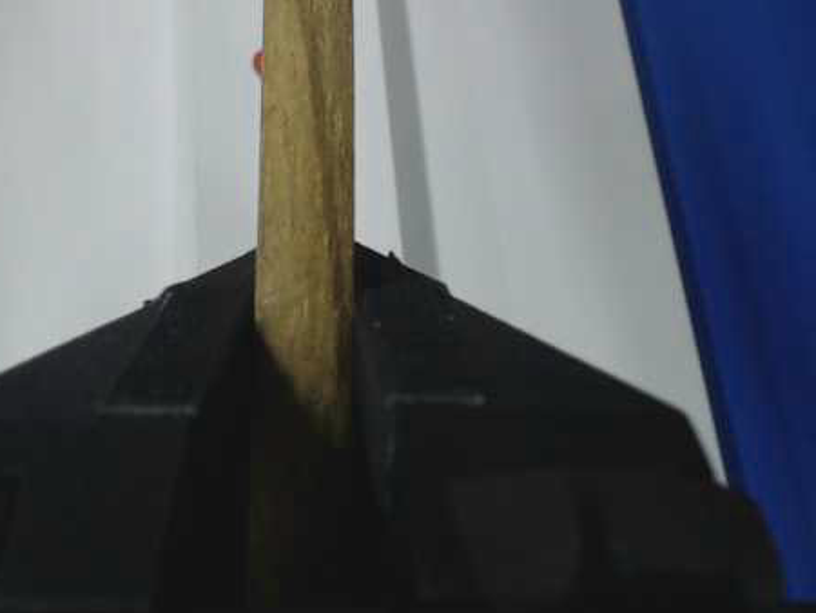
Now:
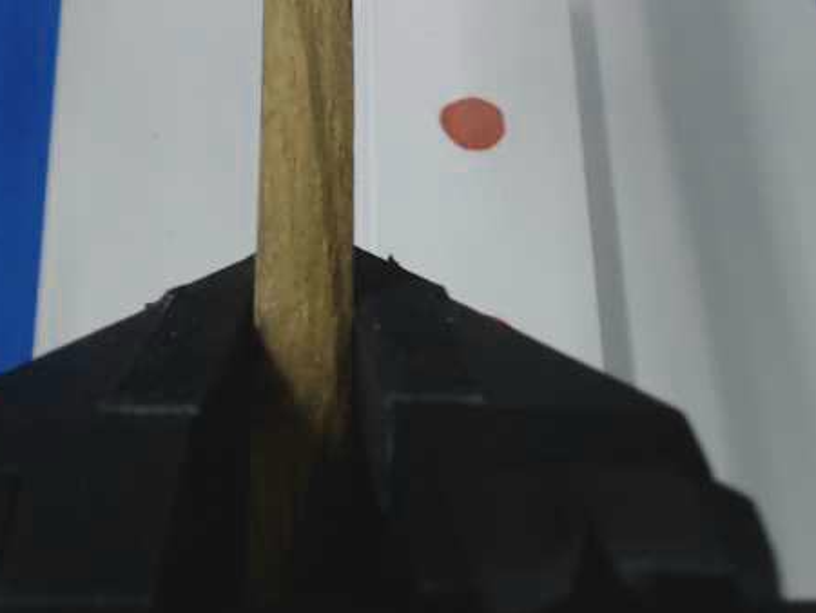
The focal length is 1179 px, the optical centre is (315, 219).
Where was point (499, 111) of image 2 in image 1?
hidden
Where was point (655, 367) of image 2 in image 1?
[471, 293]
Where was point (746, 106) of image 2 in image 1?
[549, 50]
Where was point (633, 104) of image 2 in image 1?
[443, 54]
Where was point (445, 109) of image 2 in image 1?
[259, 65]
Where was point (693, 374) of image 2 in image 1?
[506, 298]
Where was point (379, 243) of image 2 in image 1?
[199, 192]
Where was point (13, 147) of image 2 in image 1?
out of view
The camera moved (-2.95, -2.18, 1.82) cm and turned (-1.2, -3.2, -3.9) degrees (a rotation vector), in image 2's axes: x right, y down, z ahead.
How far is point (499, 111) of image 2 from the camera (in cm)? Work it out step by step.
In image 1: hidden, so can't triangulate
Depth ≈ 32.3 cm
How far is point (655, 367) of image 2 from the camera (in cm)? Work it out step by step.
In image 1: (471, 293)
Lens distortion: small
Corrected for the turn = (471, 293) rotated by (1.2, 3.2, 3.9) degrees = (534, 282)
Parallax in x = 534 - 655 = -121 px
Pixels from centre = 534 - 315 = 219 px
Depth = (focal length × move right - pixels from centre × move ahead) / parallax = (1179 × (-2.95) - 219 × 1.82) / (-121) = (-3478.05 - 398.58) / (-121) = -3876.63 / (-121) = 32.0 cm
